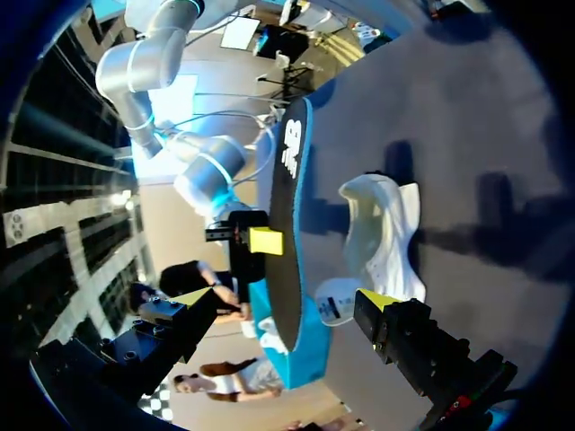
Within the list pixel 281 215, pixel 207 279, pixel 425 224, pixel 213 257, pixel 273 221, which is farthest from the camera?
pixel 213 257

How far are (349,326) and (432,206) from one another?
34.6 centimetres

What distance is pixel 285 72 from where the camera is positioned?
161.8cm

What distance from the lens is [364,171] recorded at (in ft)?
1.153

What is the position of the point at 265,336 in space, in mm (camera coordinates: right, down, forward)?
(-77, 439, 619)

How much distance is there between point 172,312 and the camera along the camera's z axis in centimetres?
6.2

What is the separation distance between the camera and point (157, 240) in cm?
202.2

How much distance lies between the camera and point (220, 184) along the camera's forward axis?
15.60 inches

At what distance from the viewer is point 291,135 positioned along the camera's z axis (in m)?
0.162

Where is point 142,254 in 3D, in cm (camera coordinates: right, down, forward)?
(-478.6, 115.6, 495.2)

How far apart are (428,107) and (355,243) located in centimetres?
25.7

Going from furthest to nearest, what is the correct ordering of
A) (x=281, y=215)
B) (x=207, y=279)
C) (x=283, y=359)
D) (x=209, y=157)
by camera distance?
(x=207, y=279), (x=283, y=359), (x=209, y=157), (x=281, y=215)

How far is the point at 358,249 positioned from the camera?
10.78 inches

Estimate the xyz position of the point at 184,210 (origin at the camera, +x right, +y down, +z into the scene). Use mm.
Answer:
(-1236, -114, 2091)

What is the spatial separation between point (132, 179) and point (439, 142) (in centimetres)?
632.7

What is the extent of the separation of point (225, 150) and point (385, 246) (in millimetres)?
369

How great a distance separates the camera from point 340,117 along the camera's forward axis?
0.393 metres

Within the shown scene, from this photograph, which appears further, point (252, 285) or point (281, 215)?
point (252, 285)

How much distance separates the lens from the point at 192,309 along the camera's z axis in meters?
0.075

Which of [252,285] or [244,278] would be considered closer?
[244,278]

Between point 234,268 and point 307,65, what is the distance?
204.1 centimetres

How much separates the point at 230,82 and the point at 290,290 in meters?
2.444

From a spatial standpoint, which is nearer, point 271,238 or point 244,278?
point 271,238
